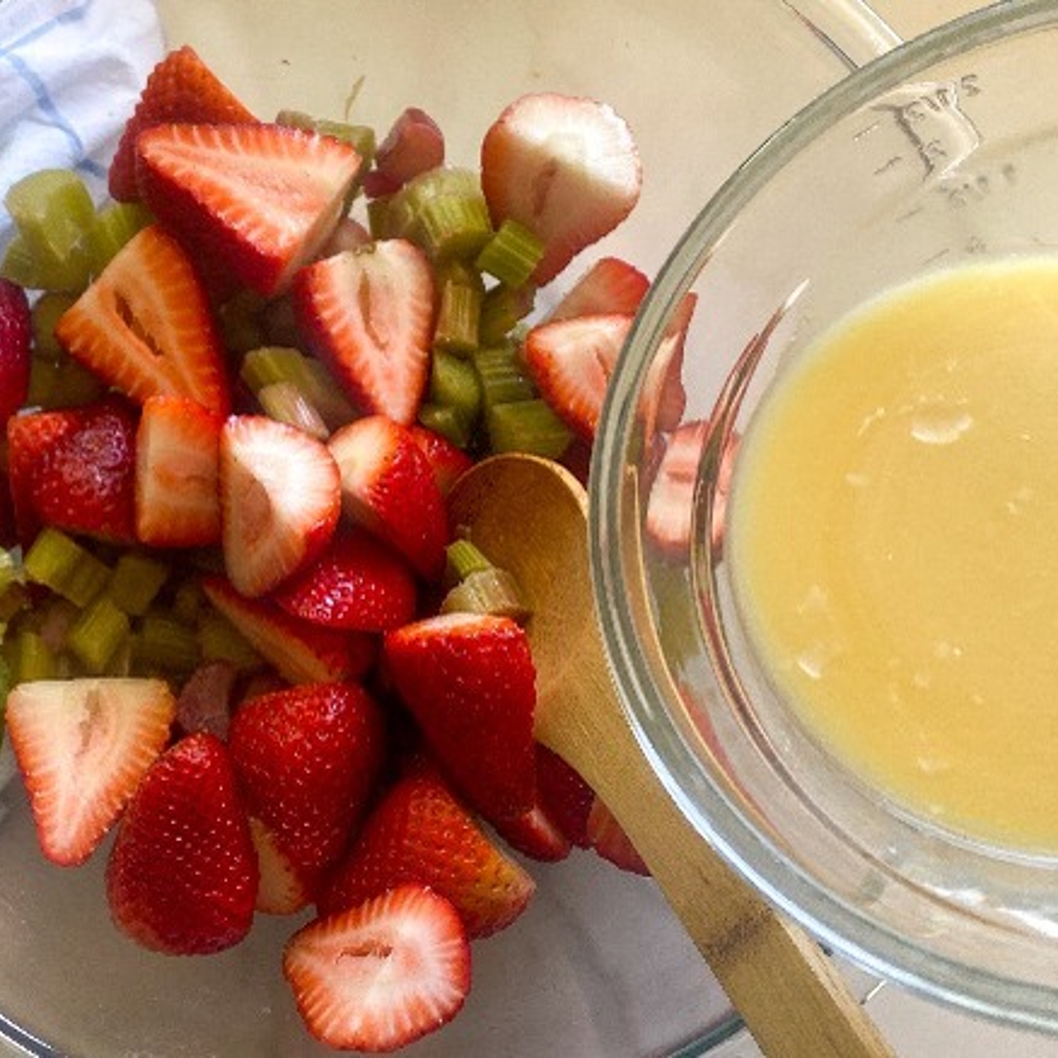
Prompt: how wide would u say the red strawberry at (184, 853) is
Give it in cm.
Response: ~2.3 centimeters.

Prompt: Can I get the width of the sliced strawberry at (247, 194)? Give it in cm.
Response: ~2.5 centimeters.

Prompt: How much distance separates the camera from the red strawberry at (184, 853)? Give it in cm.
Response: ~47.7 centimeters.

